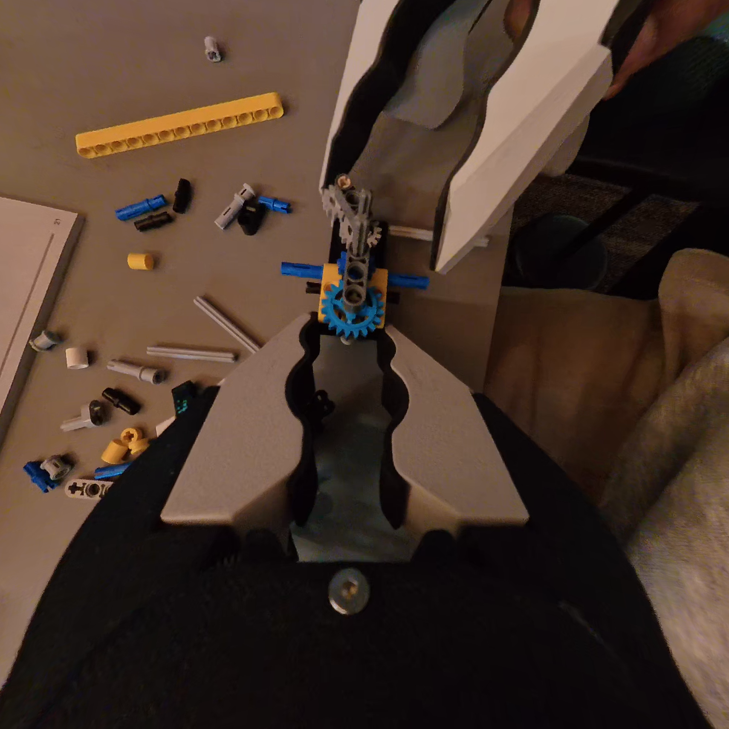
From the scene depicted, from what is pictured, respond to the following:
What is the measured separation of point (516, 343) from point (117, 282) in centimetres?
21.4

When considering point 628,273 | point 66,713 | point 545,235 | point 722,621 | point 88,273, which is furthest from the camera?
point 545,235

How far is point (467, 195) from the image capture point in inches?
4.01

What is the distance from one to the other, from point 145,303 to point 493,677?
0.581ft

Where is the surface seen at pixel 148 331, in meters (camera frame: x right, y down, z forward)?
(-0.099, -0.015, 0.155)

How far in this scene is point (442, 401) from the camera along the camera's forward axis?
92 mm

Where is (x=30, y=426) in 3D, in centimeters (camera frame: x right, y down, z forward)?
(-14.8, 2.7, 14.9)

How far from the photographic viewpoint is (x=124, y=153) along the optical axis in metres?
0.168

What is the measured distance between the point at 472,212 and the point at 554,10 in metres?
0.048

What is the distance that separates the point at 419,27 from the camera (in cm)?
12.0

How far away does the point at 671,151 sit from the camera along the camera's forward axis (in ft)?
0.562

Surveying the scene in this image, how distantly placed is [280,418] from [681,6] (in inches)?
6.26

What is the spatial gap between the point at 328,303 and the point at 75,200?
151mm

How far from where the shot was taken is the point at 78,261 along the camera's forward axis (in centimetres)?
16.0

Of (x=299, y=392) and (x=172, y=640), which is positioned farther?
(x=299, y=392)

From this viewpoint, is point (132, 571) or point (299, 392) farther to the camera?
point (299, 392)

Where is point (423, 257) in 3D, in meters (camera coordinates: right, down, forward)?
(0.028, -0.051, 0.163)

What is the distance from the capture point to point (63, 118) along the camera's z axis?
0.170m

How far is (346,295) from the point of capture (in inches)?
4.55

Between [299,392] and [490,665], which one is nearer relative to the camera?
[490,665]

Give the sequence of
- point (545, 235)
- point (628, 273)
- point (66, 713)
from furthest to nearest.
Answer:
point (545, 235) → point (628, 273) → point (66, 713)

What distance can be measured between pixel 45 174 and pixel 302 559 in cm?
22.3

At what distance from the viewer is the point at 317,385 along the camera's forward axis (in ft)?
0.504
